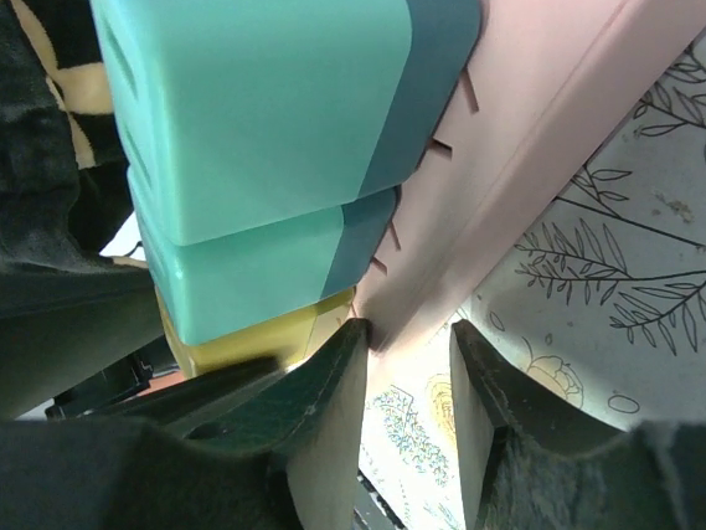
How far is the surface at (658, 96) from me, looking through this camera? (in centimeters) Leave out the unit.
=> 8.3
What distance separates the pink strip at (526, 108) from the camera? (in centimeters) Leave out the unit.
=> 7.4
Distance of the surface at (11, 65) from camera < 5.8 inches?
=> no
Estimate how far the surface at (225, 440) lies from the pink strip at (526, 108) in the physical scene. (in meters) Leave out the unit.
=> 0.060
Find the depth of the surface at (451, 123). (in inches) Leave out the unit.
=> 3.5
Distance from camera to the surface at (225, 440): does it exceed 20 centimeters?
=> no
